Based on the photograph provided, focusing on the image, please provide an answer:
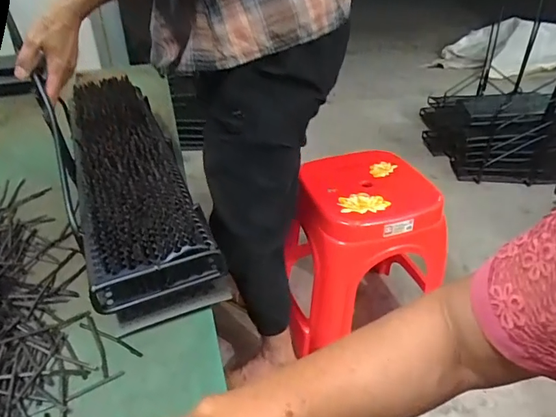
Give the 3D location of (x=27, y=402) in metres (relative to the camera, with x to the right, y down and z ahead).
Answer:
(-0.252, 0.195, 0.448)

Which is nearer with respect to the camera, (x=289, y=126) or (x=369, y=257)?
(x=289, y=126)

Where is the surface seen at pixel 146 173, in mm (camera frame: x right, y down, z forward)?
(-178, -47, 603)

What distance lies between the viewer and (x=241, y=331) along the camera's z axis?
127.5 cm

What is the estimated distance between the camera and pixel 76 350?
0.502 metres

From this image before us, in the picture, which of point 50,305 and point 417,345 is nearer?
point 417,345

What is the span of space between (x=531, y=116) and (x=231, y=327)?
5.290ft

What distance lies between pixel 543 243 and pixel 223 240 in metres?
0.672

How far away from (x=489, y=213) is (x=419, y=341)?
69.33 inches

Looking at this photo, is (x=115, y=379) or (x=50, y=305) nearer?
(x=115, y=379)

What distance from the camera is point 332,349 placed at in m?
0.338

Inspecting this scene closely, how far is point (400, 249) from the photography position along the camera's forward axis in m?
0.996

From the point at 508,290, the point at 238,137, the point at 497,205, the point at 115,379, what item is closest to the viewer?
the point at 508,290

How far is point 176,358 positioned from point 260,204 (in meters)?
0.372

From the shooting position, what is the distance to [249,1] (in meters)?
0.579

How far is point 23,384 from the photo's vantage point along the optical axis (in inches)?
18.20

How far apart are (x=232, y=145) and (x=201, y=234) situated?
0.783 ft

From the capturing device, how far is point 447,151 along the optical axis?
6.903 feet

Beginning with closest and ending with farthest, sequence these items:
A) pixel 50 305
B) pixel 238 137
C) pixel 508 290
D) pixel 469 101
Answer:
pixel 508 290 < pixel 50 305 < pixel 238 137 < pixel 469 101

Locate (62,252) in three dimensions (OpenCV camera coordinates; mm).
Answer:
(-311, 63, 641)

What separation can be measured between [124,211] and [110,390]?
201 millimetres

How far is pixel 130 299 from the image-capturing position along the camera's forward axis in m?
0.506

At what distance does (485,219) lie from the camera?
73.20 inches
